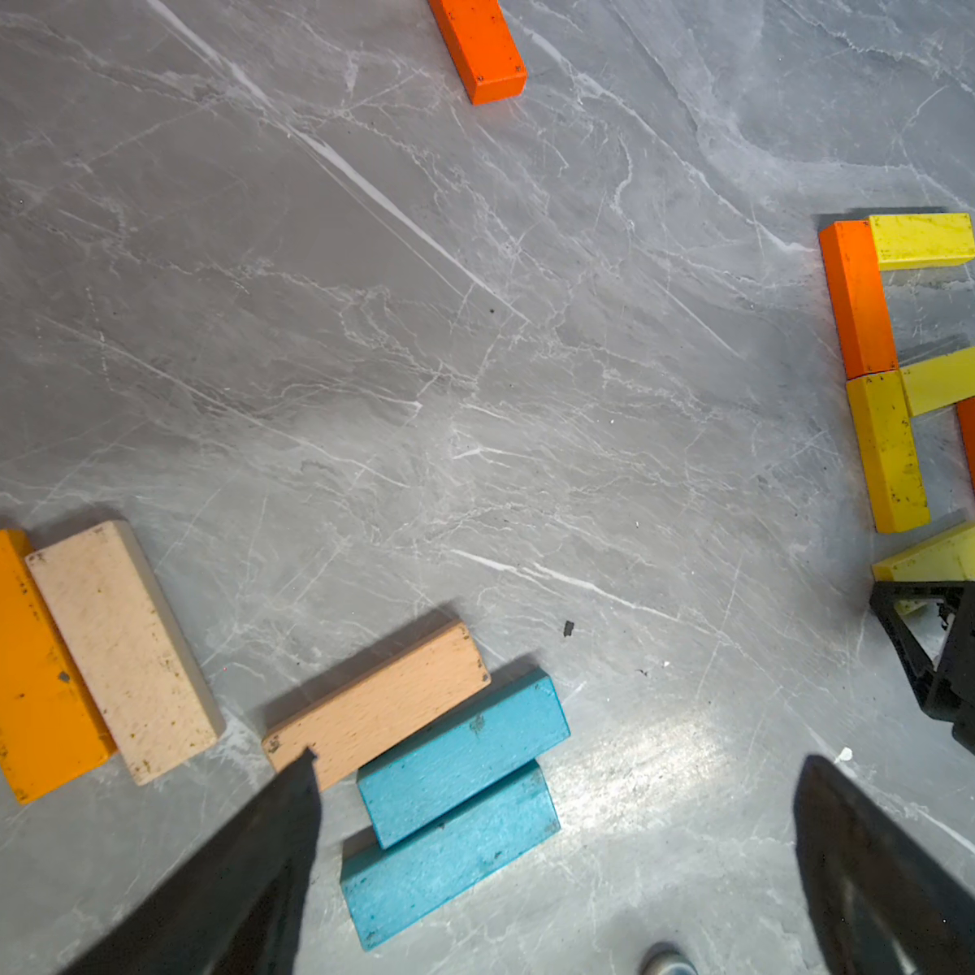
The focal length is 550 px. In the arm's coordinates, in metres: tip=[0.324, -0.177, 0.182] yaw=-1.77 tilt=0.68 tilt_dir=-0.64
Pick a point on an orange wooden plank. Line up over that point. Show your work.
Orange wooden plank: at (45, 729)
Going straight down, the gripper lands at: (450, 650)
Gap right in the picture: about -0.140 m
Gap up in the picture: about -0.018 m
Picture right, in the arm's axes = (cos(yaw), sin(yaw)) = (cos(-1.77), sin(-1.77)) = (-0.198, -0.980)
Picture up, in the arm's axes = (-sin(yaw), cos(yaw)) = (0.980, -0.198)
Move = gap right * picture right + gap up * picture up = -0.140 * (-0.198, -0.980) + (-0.018) * (0.980, -0.198) = (0.010, 0.141) m
Target = tip + move = (0.324, -0.177) + (0.010, 0.141) = (0.334, -0.036) m
Length of the move = sqrt(0.010^2 + 0.141^2) = 0.141 m
Lined up already (within 0.02 m)? 0.141 >= 0.02, so no
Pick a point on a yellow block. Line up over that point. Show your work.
Yellow block: at (880, 411)
Going straight down, the gripper lands at: (450, 650)
Gap right in the picture: about 0.254 m
Gap up in the picture: about 0.118 m
Picture right, in the arm's axes = (cos(yaw), sin(yaw)) = (cos(-1.77), sin(-1.77)) = (-0.198, -0.980)
Picture up, in the arm's axes = (-sin(yaw), cos(yaw)) = (0.980, -0.198)
Move = gap right * picture right + gap up * picture up = 0.254 * (-0.198, -0.980) + 0.118 * (0.980, -0.198) = (0.065, -0.272) m
Target = tip + move = (0.324, -0.177) + (0.065, -0.272) = (0.389, -0.449) m
Length of the move = sqrt(0.065^2 + (-0.272)^2) = 0.280 m
Lined up already (within 0.02 m)? 0.280 >= 0.02, so no
